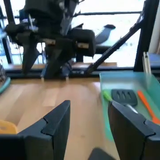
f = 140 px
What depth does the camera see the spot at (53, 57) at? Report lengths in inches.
11.2
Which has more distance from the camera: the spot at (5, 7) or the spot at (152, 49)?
spot at (152, 49)
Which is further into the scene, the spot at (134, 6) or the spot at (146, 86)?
spot at (134, 6)
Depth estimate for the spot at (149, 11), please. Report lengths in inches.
19.9
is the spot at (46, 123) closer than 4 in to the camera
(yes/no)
Yes
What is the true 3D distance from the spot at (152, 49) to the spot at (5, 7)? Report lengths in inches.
123.7
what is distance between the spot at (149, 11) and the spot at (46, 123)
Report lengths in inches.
22.4
